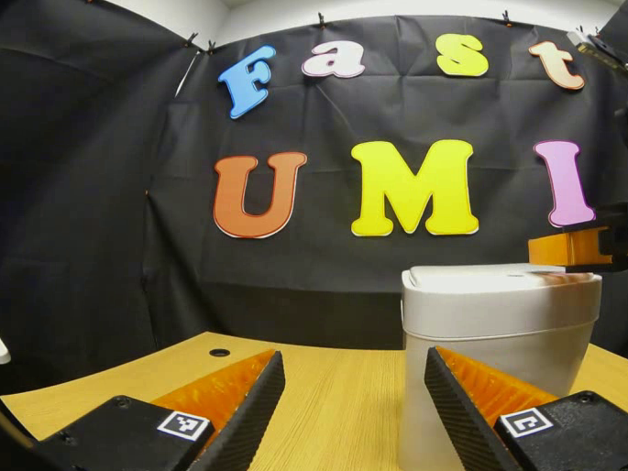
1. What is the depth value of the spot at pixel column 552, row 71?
Roughly 59.1 centimeters
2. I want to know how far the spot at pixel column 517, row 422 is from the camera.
Roughly 5.6 centimeters
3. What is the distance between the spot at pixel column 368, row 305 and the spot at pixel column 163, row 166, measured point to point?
Roughly 79.7 centimeters
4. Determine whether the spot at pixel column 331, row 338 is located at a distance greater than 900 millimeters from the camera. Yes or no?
No
